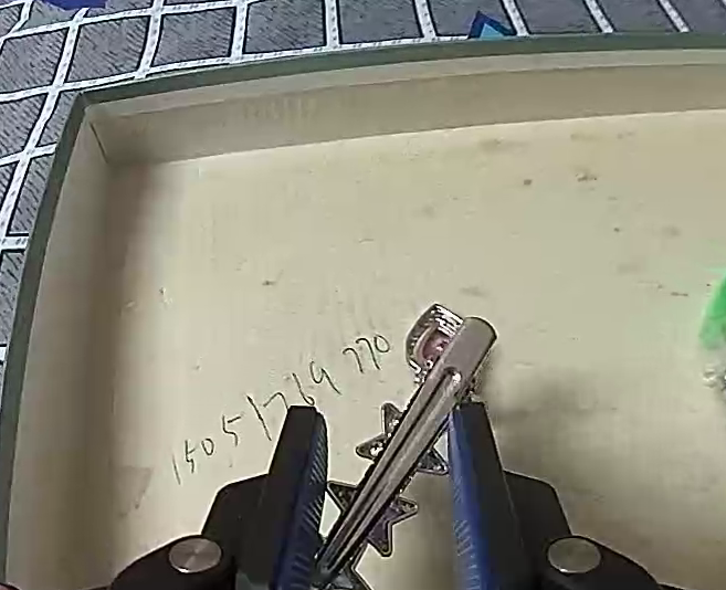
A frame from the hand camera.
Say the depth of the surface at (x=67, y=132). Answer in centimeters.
About 18.7 centimeters from the camera.
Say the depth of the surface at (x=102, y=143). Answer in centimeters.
About 20.5 centimeters from the camera.
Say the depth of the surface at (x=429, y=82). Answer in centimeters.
About 20.8 centimeters from the camera.
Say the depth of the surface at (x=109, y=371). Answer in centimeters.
About 17.3 centimeters from the camera.
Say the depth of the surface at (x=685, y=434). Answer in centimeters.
About 15.6 centimeters from the camera.
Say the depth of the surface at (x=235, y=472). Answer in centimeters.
About 15.7 centimeters from the camera.
